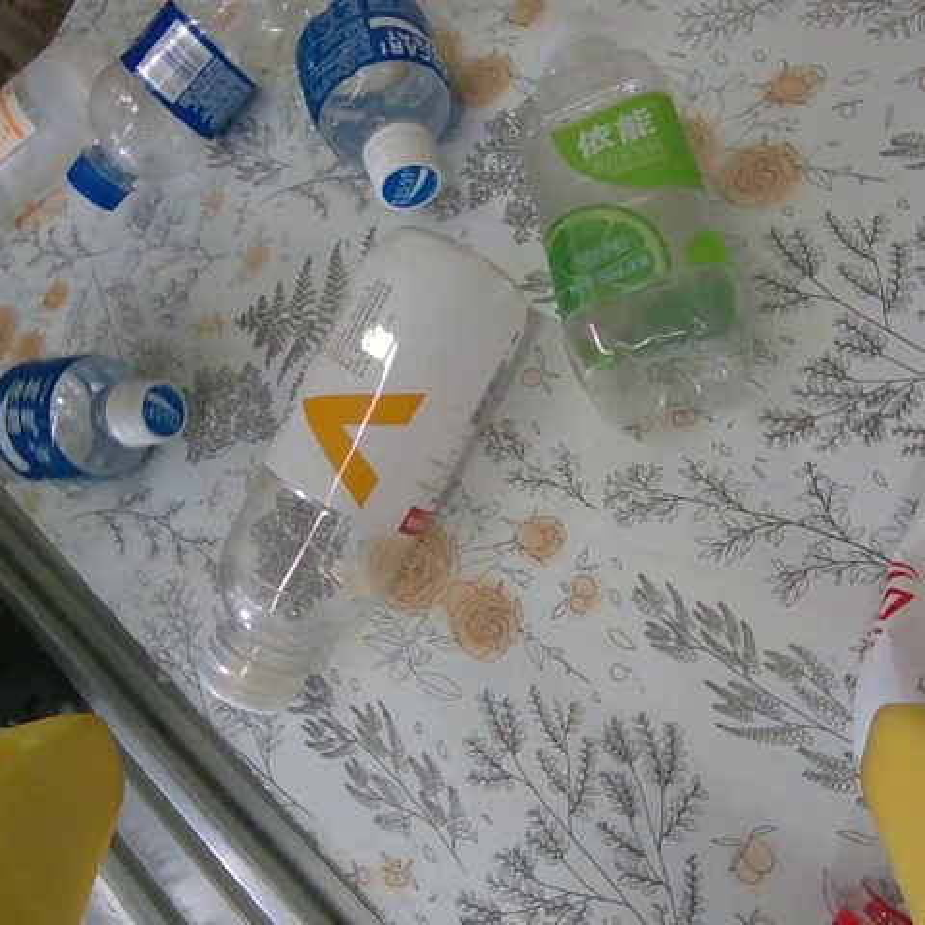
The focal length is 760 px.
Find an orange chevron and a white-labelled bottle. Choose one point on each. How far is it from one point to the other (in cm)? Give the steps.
Orange chevron: pixel (330, 413), depth ≈ 25.9 cm
White-labelled bottle: pixel (355, 473), depth ≈ 25.8 cm
Gap in the image plane ≈ 2.2 cm
Depth gap = 25.9 - 25.8 = 0.1 cm
Total distance = sqrt(gap in the image plane^2 + depth gap^2) = sqrt(2.2^2 + 0.1^2) = 2.2 cm
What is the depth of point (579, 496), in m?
0.285
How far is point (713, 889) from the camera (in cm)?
23.3
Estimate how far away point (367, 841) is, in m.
0.289
